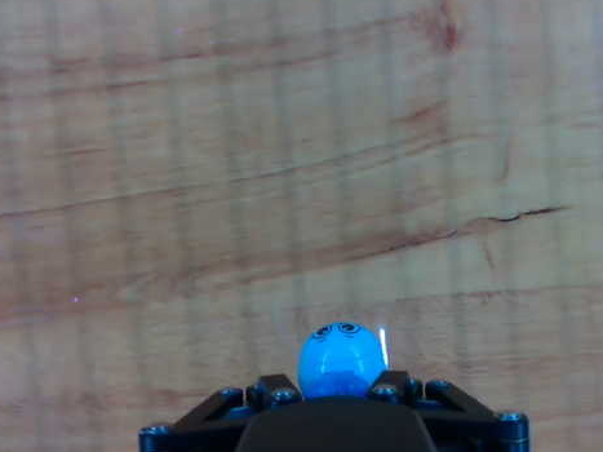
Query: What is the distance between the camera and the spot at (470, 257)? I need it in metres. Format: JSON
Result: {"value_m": 0.436}
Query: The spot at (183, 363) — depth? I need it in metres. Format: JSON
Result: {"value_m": 0.444}
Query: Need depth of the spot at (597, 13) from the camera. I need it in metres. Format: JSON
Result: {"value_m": 0.426}
